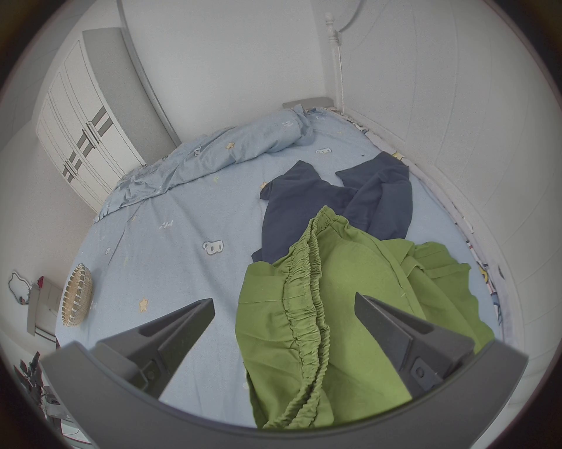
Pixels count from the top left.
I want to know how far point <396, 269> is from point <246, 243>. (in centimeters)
~25.4 centimetres
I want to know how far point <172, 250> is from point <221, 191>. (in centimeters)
~21.3 centimetres
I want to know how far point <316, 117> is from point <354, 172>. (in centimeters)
~51.0 centimetres
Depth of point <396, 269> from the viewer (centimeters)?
~15.7 centimetres
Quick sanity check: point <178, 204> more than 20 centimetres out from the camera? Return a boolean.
true
